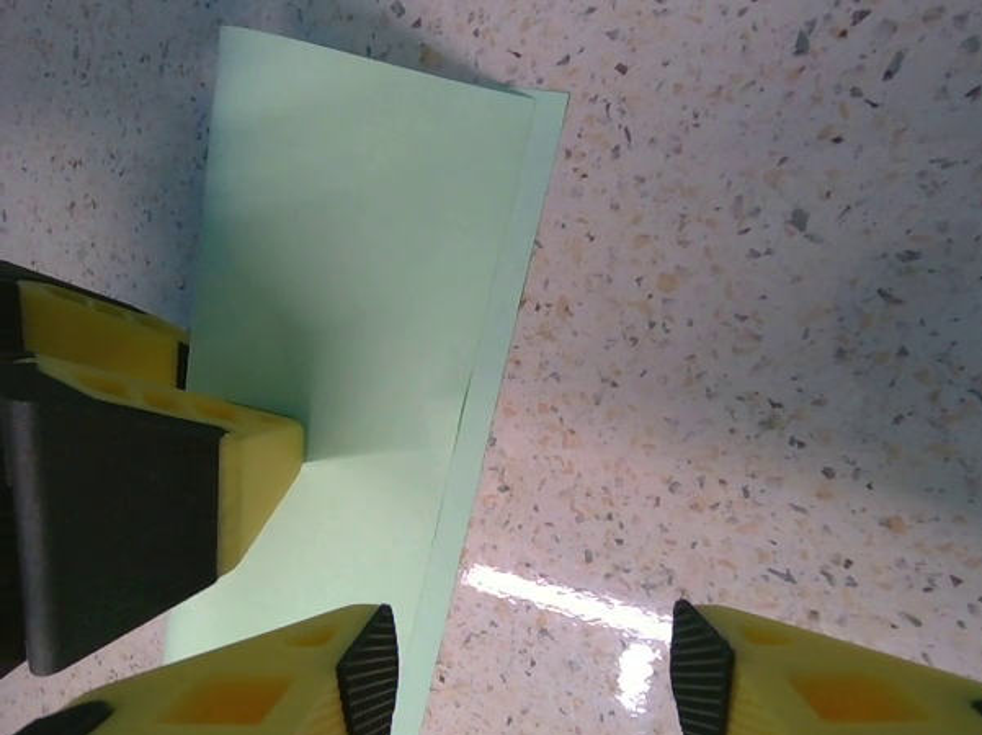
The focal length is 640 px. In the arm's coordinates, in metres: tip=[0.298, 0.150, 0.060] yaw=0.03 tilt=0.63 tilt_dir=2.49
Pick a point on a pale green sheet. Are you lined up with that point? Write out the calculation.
Pale green sheet: at (376, 191)
Going straight down, the gripper lands at: (653, 540)
Offset right in the picture: about -0.075 m
Offset up in the picture: about 0.083 m
Picture right, in the arm's axes = (cos(yaw), sin(yaw)) = (cos(0.03), sin(0.03)) = (1.000, 0.030)
Picture up, in the arm's axes = (-sin(yaw), cos(yaw)) = (-0.030, 1.000)
Move = offset right * picture right + offset up * picture up = -0.075 * (1.000, 0.030) + 0.083 * (-0.030, 1.000) = (-0.077, 0.081) m
New position = tip + move = (0.298, 0.150) + (-0.077, 0.081) = (0.221, 0.231) m
Distance to move = sqrt((-0.077)^2 + 0.081^2) = 0.112 m
Lined up (within 0.02 m)? 0.112 >= 0.02, so no
